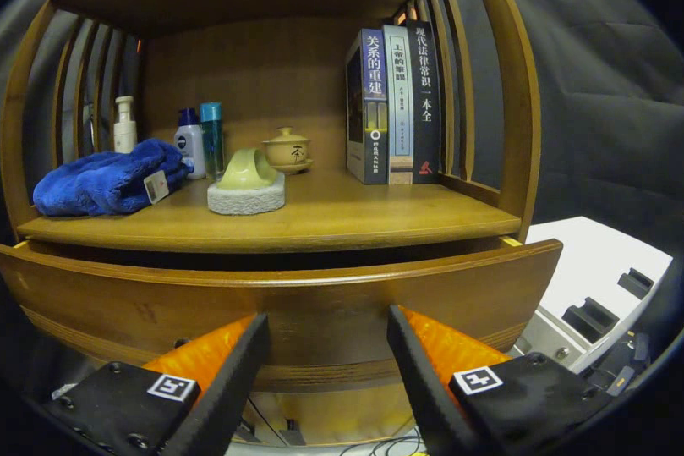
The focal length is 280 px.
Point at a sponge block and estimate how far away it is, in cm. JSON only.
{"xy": [247, 188], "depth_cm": 25.1}
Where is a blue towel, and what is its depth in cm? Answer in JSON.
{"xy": [110, 182], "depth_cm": 22.3}
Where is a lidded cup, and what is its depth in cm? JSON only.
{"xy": [287, 148], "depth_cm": 44.2}
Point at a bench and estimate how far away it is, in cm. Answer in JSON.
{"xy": [317, 216], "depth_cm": 24.0}
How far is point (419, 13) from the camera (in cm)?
32.6
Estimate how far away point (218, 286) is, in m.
0.128
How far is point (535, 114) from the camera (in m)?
0.168
